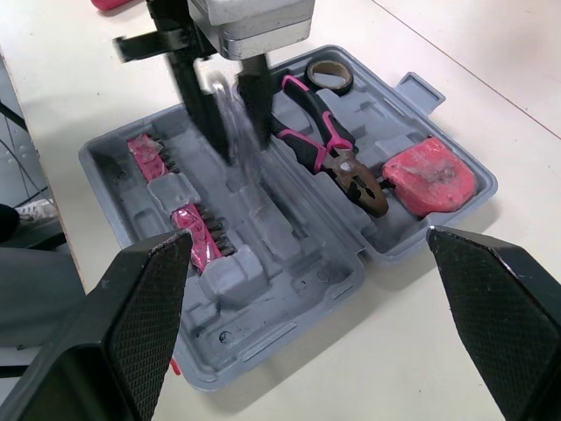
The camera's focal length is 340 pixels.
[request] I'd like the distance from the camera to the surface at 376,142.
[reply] 27.1 cm
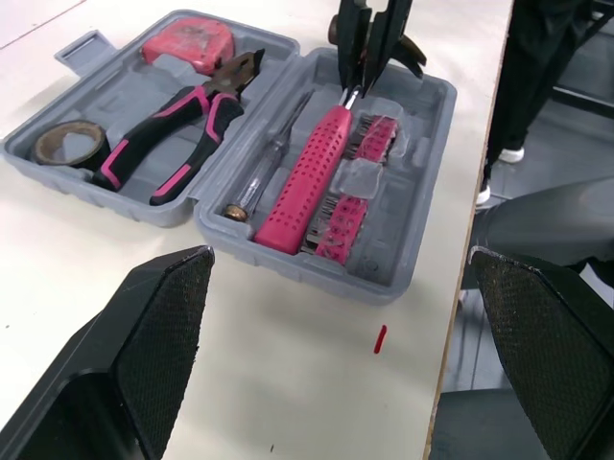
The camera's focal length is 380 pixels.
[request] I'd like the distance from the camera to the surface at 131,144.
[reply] 23.1 cm
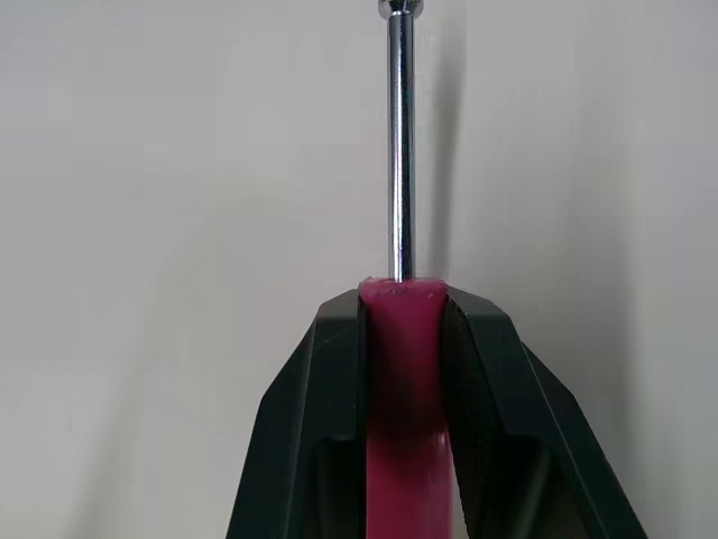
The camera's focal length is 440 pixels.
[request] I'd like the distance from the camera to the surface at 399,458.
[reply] 8.5 cm
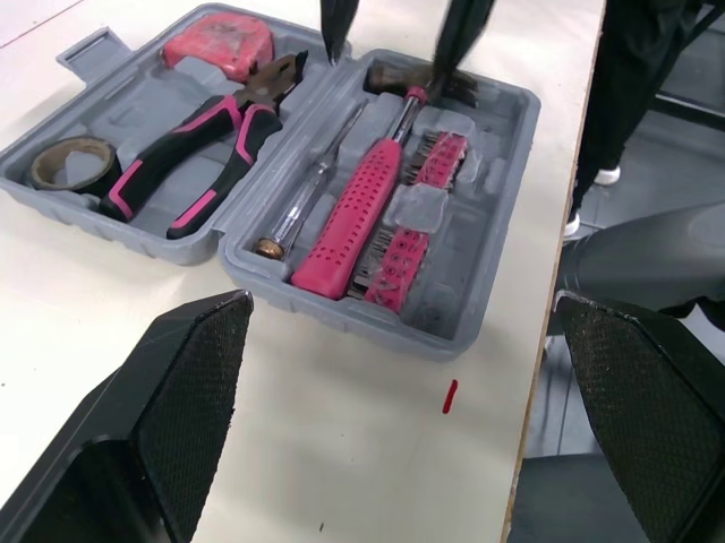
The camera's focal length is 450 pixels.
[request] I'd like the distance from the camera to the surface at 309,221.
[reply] 22.4 cm
